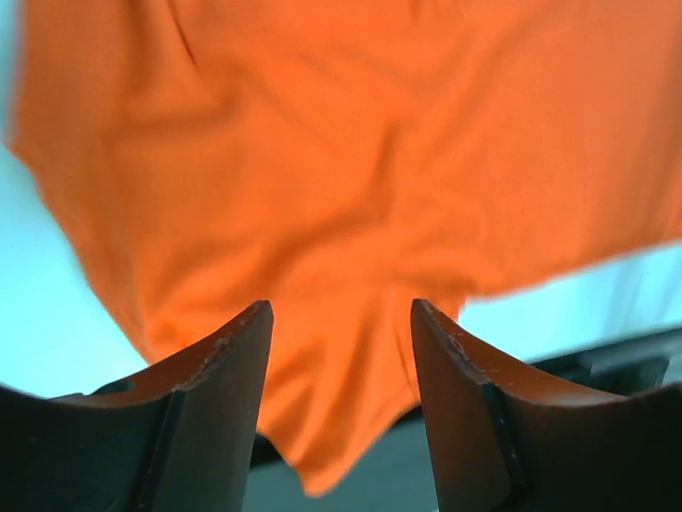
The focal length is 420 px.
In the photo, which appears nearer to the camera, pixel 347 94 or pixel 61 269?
pixel 61 269

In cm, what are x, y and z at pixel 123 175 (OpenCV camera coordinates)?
(-9.6, -3.5, 17.5)

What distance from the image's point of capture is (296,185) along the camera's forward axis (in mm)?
221

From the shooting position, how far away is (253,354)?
0.388 ft

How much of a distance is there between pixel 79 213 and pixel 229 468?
134 mm

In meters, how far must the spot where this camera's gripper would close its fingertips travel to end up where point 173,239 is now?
0.097

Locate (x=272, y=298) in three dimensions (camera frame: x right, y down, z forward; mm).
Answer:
(-42, 23, 233)

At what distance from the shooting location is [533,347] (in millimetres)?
394

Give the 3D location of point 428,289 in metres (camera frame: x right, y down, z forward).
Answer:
(0.059, 0.022, 0.295)

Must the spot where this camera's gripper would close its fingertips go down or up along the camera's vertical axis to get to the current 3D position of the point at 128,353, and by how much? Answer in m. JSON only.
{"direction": "down", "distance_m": 0.031}

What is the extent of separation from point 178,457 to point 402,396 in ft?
0.895

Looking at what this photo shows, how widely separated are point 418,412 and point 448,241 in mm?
150

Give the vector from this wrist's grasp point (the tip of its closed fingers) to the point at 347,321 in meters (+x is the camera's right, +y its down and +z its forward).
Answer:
(0.003, 0.023, 0.117)

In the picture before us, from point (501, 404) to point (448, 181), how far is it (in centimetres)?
22.2

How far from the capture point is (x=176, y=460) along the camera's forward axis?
6.6 cm

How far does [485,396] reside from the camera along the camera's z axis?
2.87 inches

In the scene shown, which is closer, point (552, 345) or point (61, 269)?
point (61, 269)

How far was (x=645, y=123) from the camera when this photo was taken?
347 millimetres

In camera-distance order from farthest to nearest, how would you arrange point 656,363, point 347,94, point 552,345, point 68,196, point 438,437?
point 656,363, point 552,345, point 347,94, point 68,196, point 438,437

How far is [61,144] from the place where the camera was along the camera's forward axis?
0.160 meters

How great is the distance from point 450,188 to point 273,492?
0.793 feet

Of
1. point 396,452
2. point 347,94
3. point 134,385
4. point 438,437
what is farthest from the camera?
point 396,452

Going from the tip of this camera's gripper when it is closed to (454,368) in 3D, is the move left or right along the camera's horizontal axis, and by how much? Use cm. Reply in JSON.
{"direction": "right", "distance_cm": 2.6}

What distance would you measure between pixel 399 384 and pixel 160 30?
26.8 centimetres

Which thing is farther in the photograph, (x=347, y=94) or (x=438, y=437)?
(x=347, y=94)

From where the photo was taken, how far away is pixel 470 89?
25.3 centimetres

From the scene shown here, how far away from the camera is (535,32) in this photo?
0.855 feet
